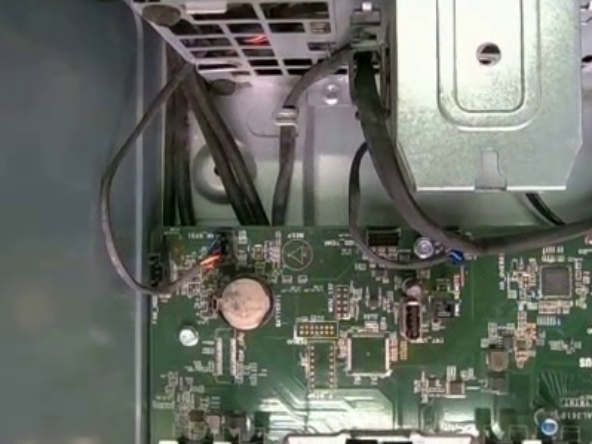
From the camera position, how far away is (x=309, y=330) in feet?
0.77

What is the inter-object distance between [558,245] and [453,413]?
3.09 inches

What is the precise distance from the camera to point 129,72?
225mm

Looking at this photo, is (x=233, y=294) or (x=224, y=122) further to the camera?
(x=224, y=122)

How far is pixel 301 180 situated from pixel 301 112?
29 mm

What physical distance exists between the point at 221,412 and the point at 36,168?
126 mm

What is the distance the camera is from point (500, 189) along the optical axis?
5.92 inches

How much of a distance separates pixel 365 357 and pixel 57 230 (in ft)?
0.41

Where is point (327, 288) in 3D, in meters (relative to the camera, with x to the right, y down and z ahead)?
(0.013, 0.027, 0.236)

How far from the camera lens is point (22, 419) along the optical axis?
6.19 inches

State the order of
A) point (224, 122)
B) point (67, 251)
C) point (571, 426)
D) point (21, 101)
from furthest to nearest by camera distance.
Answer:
point (224, 122) > point (571, 426) > point (67, 251) > point (21, 101)

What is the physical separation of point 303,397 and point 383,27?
0.14m

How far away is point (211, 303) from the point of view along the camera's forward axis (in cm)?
23.4

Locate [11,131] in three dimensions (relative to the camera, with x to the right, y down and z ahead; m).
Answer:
(-0.072, -0.023, 0.151)

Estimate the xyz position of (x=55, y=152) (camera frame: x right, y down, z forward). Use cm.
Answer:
(-7.0, -2.0, 17.4)

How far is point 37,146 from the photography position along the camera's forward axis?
0.16m

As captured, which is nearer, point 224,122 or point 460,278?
point 460,278

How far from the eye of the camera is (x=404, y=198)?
166 mm

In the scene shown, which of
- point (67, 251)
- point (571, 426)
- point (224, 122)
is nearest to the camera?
point (67, 251)

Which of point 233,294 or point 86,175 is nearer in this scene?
point 86,175

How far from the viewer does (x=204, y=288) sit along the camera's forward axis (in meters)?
0.24

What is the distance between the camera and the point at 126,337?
22.8cm

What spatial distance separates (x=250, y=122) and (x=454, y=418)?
0.15 metres
